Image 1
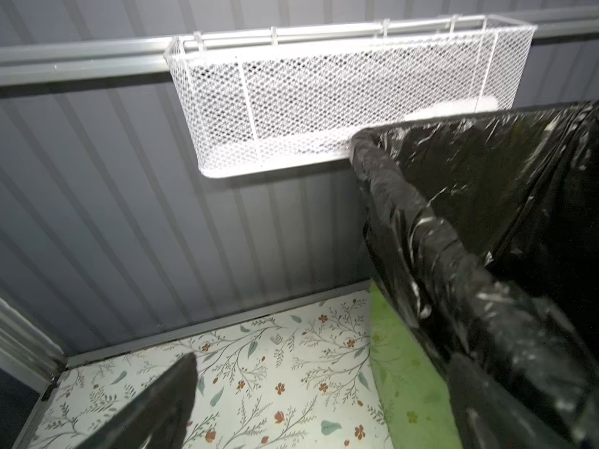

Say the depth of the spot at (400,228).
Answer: 5.6 in
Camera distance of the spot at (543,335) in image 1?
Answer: 3.1 in
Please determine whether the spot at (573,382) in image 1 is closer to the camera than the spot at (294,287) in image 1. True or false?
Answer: true
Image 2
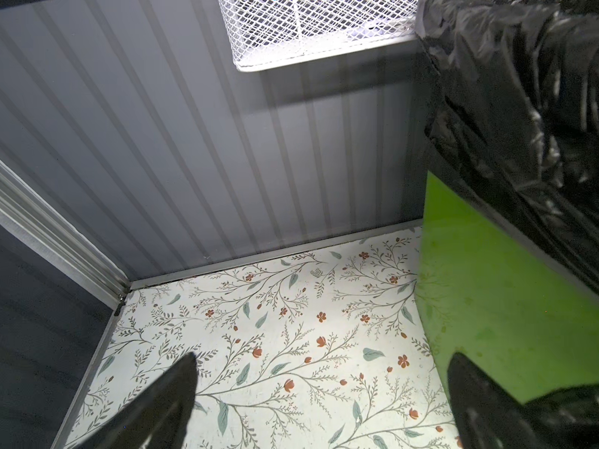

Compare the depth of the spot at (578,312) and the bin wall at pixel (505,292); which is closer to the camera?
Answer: the spot at (578,312)
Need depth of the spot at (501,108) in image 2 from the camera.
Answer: 3.8 in
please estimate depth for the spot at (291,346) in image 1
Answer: 19.3 in
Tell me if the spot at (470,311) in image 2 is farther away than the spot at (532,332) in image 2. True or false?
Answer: true
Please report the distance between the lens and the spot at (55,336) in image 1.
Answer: 21.2 in
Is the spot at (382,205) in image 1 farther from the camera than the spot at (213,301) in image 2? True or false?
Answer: false
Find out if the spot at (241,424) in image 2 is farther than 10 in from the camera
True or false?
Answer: true
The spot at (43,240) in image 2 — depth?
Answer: 19.1 in
